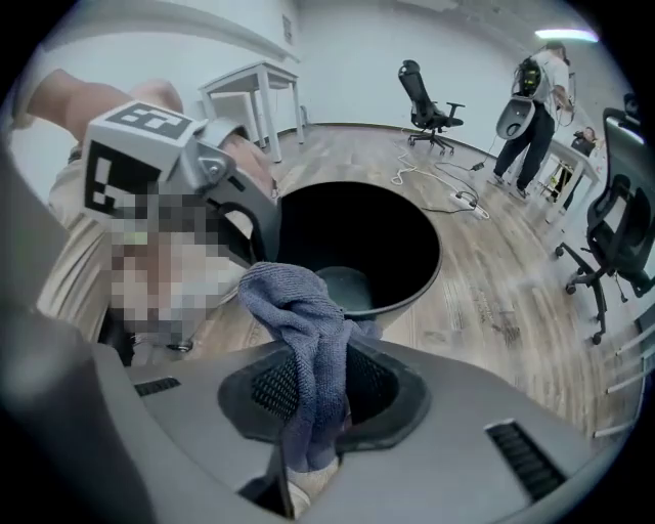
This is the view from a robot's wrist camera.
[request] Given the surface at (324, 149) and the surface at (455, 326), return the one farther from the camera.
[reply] The surface at (324, 149).
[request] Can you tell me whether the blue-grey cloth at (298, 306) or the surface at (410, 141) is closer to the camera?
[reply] The blue-grey cloth at (298, 306).
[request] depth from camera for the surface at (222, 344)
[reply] 12.3 in.
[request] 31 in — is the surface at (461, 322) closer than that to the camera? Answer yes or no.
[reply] Yes.
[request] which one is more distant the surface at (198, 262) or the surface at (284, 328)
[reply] The surface at (198, 262).
